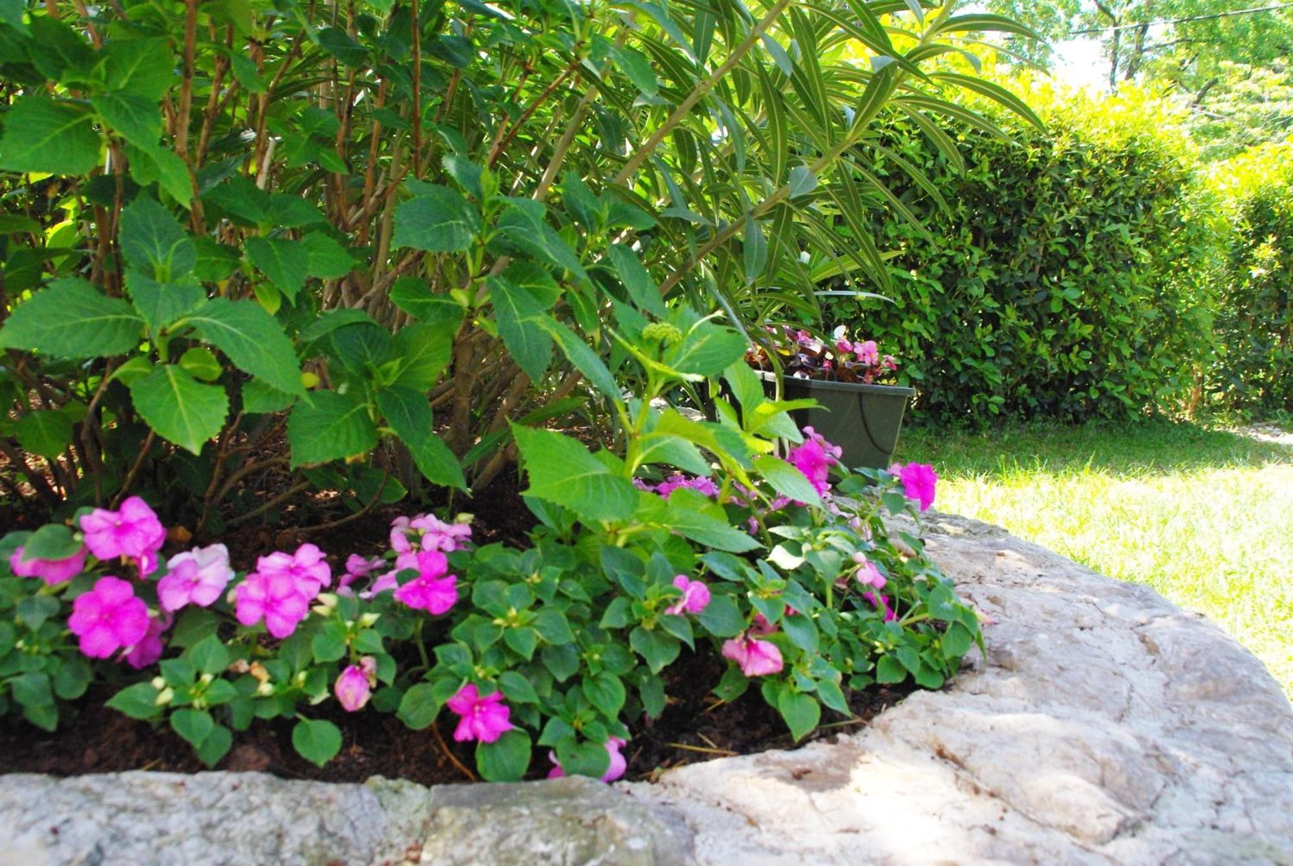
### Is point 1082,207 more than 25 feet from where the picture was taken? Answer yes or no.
no

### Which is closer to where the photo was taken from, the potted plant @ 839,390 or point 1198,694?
point 1198,694

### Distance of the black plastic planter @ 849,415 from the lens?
8.2 feet

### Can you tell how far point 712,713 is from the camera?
4.7 feet

